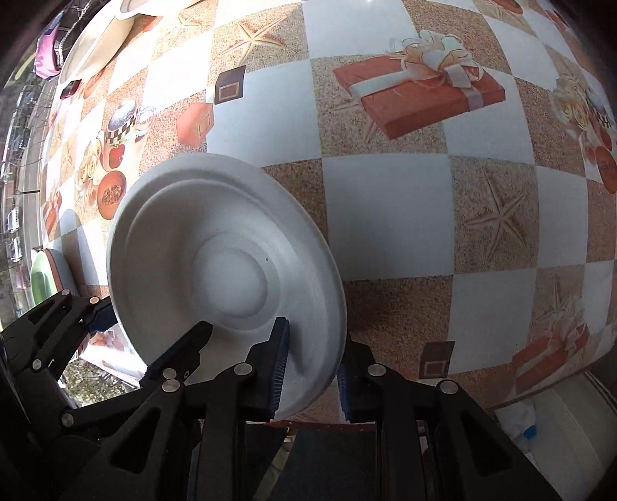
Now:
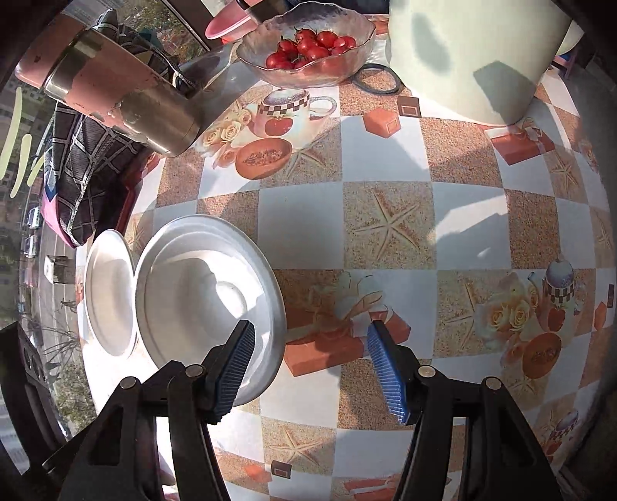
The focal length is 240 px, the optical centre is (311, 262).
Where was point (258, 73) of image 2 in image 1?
out of view
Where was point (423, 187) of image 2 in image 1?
out of view
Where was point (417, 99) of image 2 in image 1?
out of view
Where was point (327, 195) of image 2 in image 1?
out of view
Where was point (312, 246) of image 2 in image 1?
out of view
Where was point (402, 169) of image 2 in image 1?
out of view
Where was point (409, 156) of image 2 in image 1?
out of view
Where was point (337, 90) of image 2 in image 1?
out of view
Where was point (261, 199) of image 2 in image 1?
out of view
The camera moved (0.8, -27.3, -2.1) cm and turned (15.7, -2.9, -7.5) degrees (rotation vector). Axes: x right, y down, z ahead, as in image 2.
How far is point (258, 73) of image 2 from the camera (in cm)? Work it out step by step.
In image 1: out of view, so can't triangulate
Depth by eye: about 17.4 cm
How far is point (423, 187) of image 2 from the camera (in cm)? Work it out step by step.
In image 1: out of view, so can't triangulate
Depth by eye: about 17.3 cm
